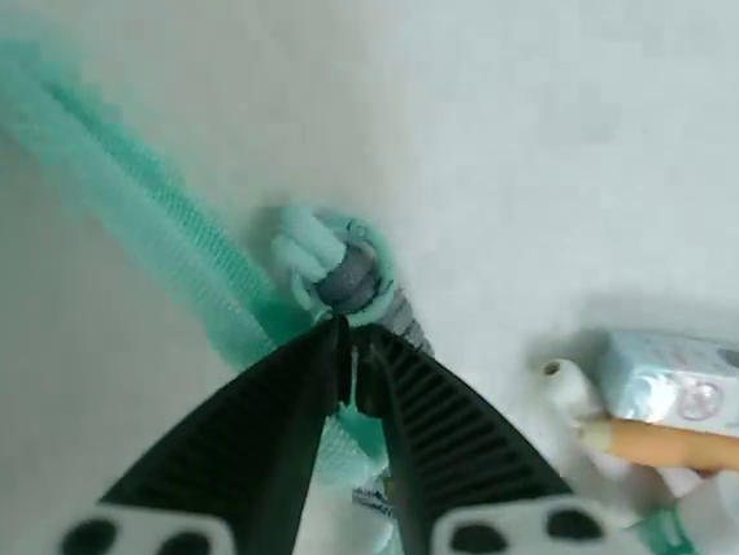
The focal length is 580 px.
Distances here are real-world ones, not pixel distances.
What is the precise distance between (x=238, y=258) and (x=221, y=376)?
3.6 centimetres

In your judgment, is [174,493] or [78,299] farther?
[78,299]

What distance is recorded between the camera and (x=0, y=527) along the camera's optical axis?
17.6 centimetres

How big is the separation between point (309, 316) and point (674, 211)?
0.087 m

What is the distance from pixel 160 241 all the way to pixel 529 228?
8.4 centimetres

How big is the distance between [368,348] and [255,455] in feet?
0.112

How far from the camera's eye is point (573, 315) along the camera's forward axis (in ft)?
0.466

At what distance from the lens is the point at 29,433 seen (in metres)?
0.164

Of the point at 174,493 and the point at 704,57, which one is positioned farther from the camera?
the point at 704,57

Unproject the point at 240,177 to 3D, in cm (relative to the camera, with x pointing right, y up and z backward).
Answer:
(-3.0, 2.3, -13.6)

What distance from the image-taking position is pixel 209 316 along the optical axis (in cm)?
13.8

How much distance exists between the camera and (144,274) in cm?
14.8

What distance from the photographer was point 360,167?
13.3 cm

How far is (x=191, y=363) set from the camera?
155mm

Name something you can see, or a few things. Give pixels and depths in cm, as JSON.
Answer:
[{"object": "pouch", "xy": [152, 216], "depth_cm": 13.2}]

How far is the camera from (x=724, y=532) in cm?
12.6

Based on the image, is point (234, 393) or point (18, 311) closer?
point (234, 393)

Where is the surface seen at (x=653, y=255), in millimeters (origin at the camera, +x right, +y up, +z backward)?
(67, 5, -136)
